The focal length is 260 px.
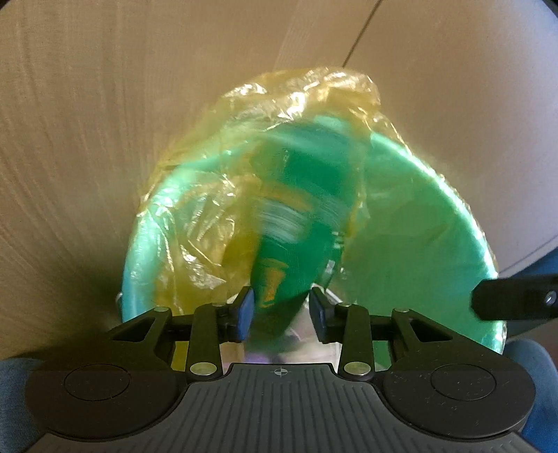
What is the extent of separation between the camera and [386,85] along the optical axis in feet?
0.753

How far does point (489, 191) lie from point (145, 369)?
37.0 cm

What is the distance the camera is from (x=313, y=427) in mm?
43

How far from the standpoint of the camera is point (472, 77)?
0.582 ft

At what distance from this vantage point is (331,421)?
0.143 ft

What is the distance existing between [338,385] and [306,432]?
1.7cm

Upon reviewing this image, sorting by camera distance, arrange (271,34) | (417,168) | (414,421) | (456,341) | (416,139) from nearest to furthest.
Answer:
1. (414,421)
2. (456,341)
3. (271,34)
4. (417,168)
5. (416,139)

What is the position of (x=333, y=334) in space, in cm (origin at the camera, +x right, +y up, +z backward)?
(2.0, -4.1, -9.4)

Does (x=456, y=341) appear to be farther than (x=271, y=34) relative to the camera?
No

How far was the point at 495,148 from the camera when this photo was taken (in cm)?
21.4

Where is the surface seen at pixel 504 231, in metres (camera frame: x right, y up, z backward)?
(0.321, -0.003, -0.273)

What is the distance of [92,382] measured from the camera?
46mm

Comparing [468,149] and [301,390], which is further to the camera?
[468,149]

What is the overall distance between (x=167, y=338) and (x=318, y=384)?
5.3cm

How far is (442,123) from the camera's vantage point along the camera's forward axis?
23.1cm

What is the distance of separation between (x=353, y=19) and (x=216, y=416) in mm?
295

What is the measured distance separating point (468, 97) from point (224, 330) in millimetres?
299

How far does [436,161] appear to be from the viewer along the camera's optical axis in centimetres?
26.5

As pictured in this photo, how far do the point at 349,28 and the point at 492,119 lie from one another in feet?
0.592

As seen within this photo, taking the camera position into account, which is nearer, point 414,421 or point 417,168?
point 414,421

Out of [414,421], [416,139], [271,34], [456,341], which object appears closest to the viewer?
[414,421]

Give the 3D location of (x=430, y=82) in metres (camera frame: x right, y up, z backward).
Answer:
(0.154, 0.152, -0.205)

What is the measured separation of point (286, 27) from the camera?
0.500ft
